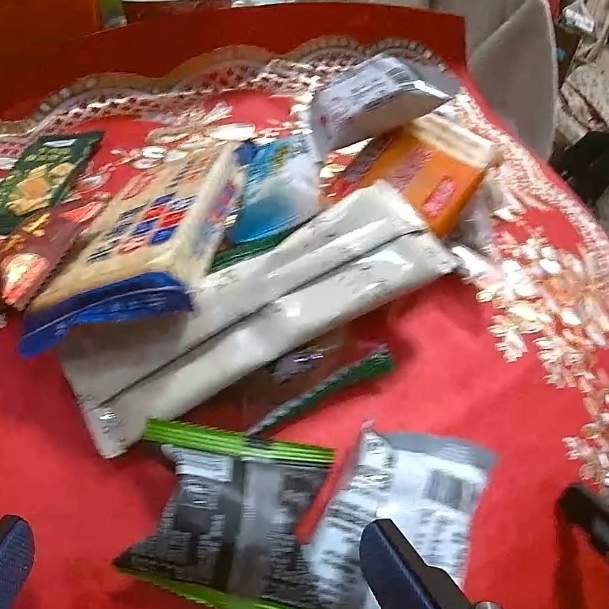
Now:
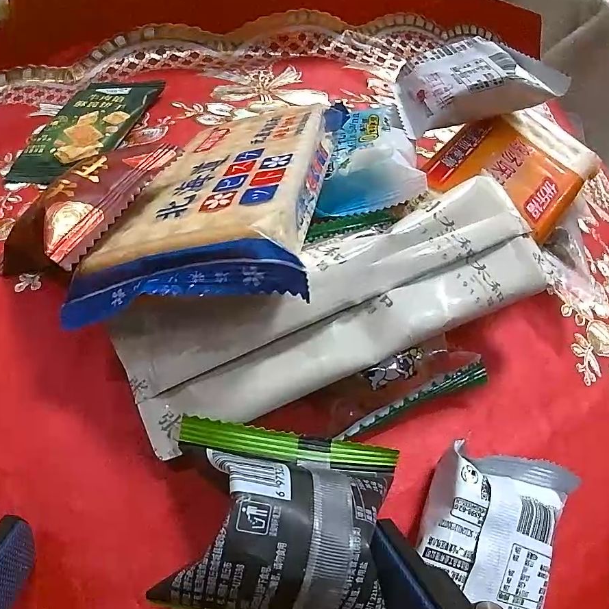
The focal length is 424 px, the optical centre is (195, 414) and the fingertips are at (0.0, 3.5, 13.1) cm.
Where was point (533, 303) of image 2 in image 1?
[447, 293]
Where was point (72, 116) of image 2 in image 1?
[24, 170]
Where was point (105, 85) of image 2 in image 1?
[53, 137]
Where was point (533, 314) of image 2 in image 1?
[447, 303]
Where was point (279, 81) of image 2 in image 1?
[209, 119]
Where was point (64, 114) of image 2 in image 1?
[17, 168]
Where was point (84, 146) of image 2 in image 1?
[35, 198]
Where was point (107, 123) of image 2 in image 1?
[54, 175]
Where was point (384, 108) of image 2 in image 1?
[298, 135]
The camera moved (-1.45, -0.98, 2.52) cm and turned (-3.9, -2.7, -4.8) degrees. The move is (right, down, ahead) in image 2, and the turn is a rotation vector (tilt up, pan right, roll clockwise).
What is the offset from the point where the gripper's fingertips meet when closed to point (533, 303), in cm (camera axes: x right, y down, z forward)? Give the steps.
Match in image 1: (447, 293)
Lens distortion: too large to triangulate
Depth ≈ 13.9 cm
Right of the camera ≈ 15.1 cm
Down from the camera ≈ -4.9 cm
Offset = (right, down, depth) - fingertips = (15.1, -4.9, 13.9) - (0.0, 3.5, 13.1) = (15.1, -8.4, 0.8) cm
Between the fingers? no
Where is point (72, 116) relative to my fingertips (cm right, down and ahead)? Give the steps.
Match in image 1: (24, 170)
Lens distortion: too large to triangulate
Depth ≈ 17.7 cm
Right of the camera ≈ -6.5 cm
Down from the camera ≈ -15.8 cm
Offset = (right, down, depth) - fingertips = (-6.5, -15.8, 17.7) - (0.0, 3.5, 13.1) = (-6.5, -19.3, 4.6) cm
Between the fingers? no
